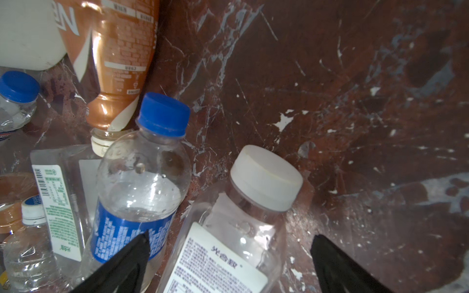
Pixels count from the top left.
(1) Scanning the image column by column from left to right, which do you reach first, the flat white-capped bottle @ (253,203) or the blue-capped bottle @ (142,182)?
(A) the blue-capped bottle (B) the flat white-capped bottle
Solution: A
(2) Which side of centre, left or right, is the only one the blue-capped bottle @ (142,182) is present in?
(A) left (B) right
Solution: A
